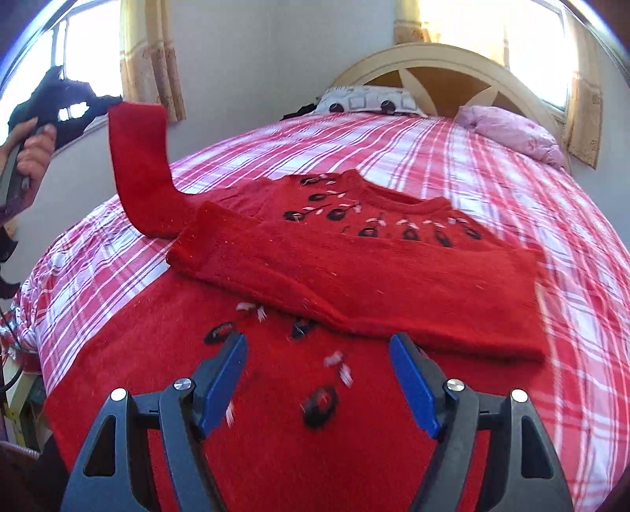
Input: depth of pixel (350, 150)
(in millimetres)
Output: 508
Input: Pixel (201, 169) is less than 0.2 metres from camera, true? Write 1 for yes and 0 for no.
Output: 0
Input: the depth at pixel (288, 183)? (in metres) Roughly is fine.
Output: 0.36
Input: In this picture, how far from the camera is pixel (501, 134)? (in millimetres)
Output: 734
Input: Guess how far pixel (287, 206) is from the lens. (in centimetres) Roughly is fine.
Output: 30
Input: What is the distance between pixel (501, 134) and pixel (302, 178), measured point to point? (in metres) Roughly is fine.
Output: 1.06
